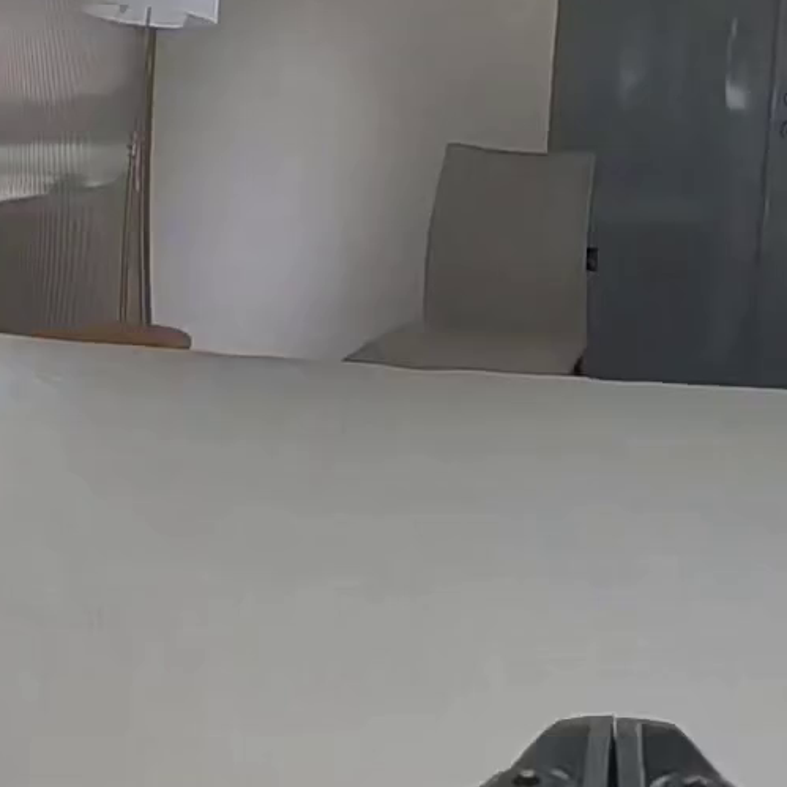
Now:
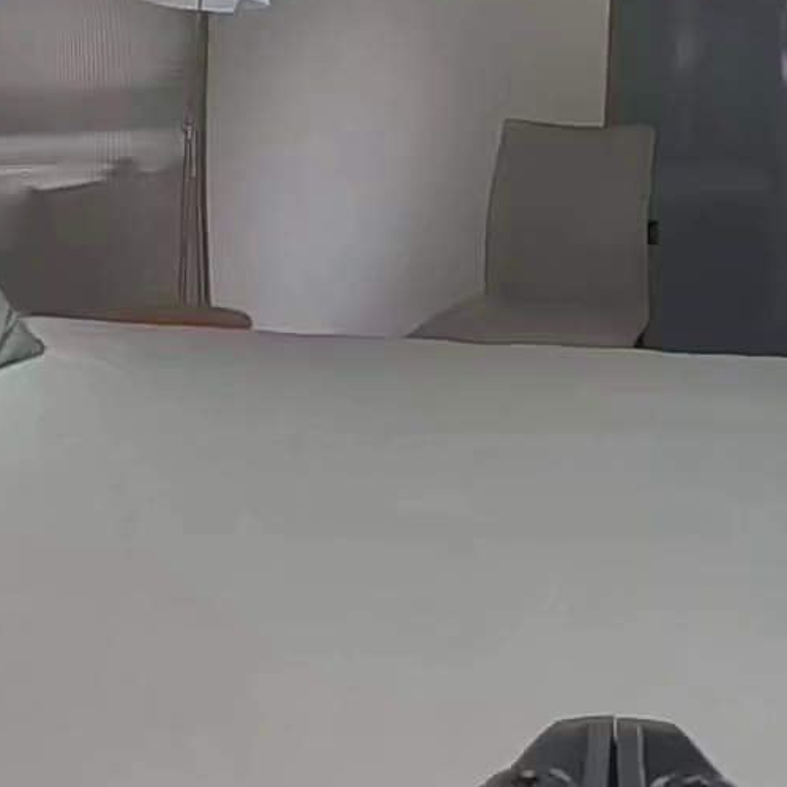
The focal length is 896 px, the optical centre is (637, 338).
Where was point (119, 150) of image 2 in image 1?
[62, 164]
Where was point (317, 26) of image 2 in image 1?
[264, 44]
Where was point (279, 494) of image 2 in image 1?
[218, 516]
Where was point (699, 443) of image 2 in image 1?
[634, 470]
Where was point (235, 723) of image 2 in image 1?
[174, 743]
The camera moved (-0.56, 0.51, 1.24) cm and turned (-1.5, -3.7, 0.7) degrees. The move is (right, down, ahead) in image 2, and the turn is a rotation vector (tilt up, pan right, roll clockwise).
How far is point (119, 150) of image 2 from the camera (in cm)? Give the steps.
Same point in image 1: (62, 164)
Lens distortion: too large to triangulate
Estimated depth ≈ 227.7 cm
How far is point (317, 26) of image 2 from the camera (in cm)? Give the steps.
Same point in image 1: (264, 44)
Lens distortion: too large to triangulate
Estimated depth ≈ 268.1 cm
